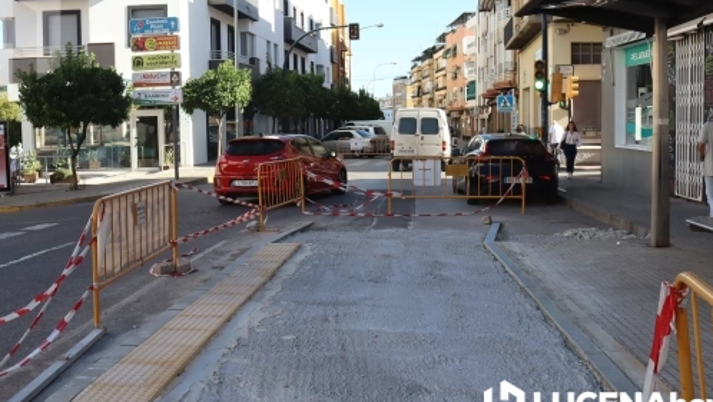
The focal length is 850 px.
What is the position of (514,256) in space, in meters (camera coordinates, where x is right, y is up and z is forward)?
(2.01, -0.71, 10.92)

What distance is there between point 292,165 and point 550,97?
10489 mm

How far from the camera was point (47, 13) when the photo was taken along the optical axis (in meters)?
35.5

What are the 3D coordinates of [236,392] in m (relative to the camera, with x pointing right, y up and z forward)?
(-0.74, -1.18, 5.29)

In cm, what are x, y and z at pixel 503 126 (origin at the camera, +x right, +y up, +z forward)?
(1047, 532, 6119)

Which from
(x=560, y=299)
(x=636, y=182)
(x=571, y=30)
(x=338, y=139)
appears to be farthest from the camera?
(x=338, y=139)

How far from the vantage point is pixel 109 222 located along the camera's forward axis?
7.50m

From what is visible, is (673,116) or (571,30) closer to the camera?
(673,116)

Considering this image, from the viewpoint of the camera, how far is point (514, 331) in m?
6.89

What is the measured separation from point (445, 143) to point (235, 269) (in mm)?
18880

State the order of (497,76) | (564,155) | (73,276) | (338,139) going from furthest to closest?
(497,76)
(338,139)
(564,155)
(73,276)

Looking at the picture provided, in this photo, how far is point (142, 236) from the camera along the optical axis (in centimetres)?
864

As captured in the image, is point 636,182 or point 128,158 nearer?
point 636,182

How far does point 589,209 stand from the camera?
16001mm

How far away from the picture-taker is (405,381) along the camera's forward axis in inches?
217

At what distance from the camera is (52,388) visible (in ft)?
18.0

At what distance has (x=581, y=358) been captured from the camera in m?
6.04

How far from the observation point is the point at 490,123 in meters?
71.6

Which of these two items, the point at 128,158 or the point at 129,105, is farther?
the point at 128,158

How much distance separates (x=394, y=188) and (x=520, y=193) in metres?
5.84

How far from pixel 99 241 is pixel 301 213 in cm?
944

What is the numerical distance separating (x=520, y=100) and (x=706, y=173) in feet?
115

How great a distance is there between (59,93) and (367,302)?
20.1 meters
